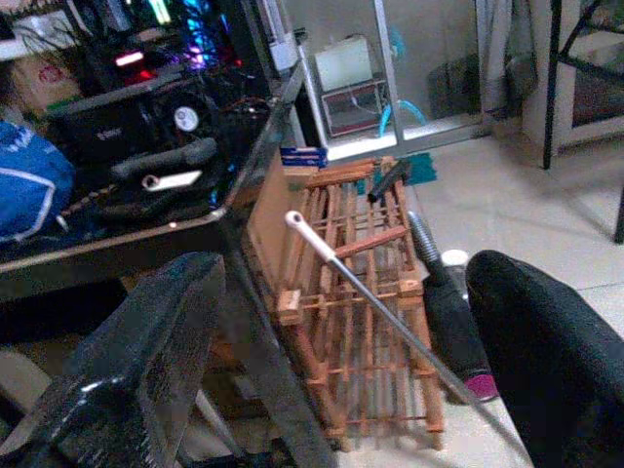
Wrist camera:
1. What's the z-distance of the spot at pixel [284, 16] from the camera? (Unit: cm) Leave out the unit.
141.3
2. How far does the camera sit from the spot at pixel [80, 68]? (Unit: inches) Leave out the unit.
41.6
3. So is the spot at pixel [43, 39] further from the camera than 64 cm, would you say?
yes
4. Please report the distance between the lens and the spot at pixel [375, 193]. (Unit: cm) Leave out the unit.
91.5
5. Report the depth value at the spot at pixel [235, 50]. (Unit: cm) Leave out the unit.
95.9
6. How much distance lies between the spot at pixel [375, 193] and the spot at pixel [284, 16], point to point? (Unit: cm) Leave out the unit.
88.8
